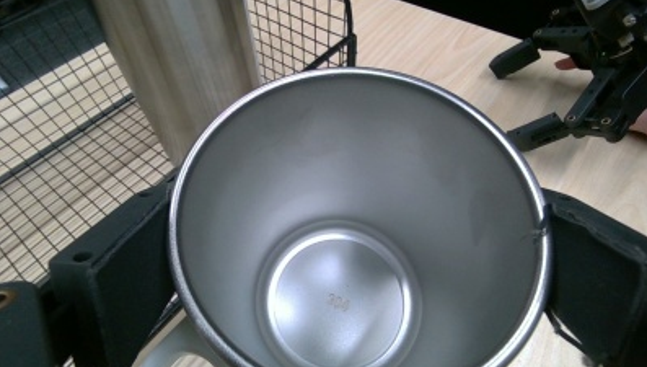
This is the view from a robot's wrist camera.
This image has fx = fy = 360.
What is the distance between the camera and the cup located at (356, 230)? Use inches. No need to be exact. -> 5
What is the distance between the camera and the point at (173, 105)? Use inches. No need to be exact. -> 9
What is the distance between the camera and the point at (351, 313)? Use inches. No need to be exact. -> 4
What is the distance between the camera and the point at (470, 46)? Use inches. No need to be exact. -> 16
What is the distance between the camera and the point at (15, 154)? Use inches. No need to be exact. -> 12
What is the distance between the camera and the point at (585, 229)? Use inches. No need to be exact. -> 3
